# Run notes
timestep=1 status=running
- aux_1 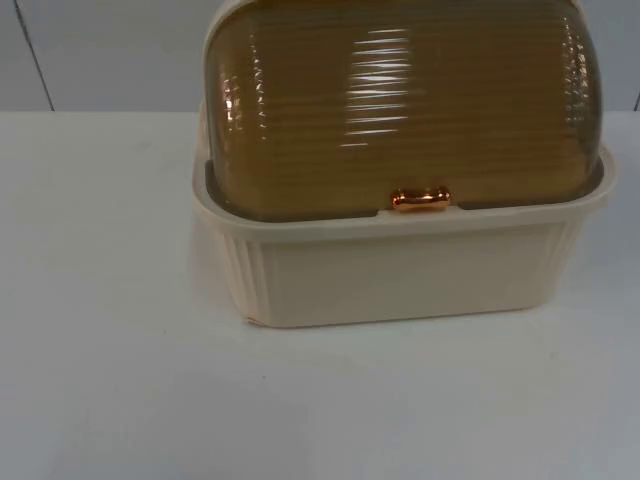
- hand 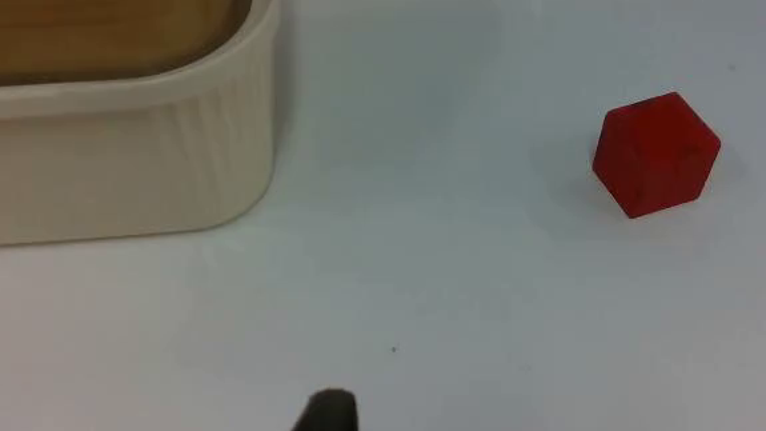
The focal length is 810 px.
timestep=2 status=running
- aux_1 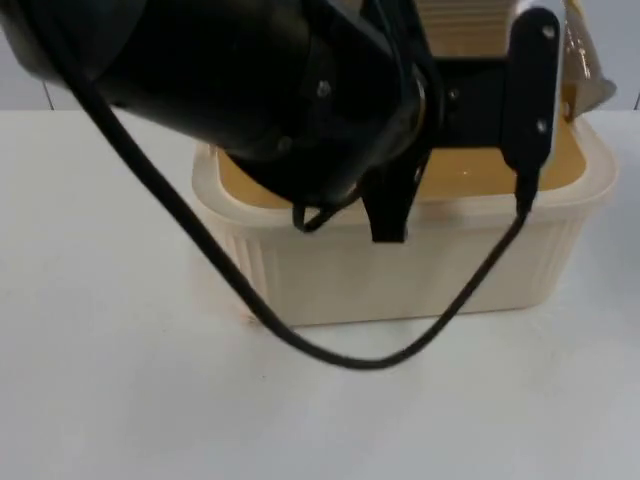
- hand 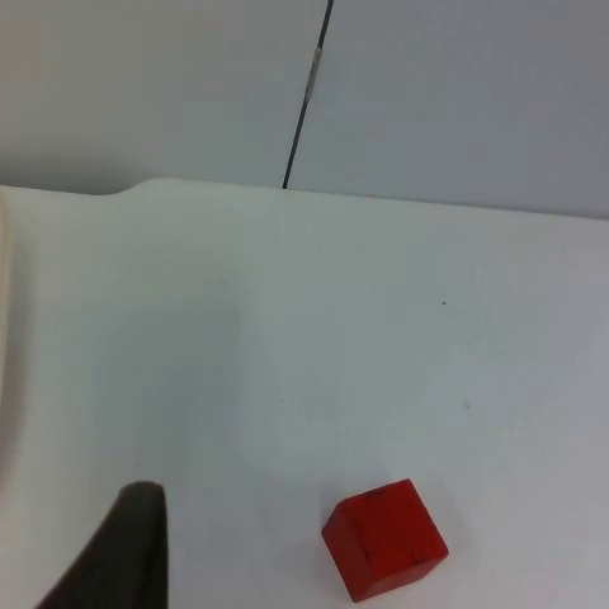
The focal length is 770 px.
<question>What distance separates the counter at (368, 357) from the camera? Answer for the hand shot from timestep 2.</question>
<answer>Its depth is about 59.5 centimeters.</answer>
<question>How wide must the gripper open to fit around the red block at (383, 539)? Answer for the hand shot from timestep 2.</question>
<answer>I'd put it at 6.9 centimeters.</answer>
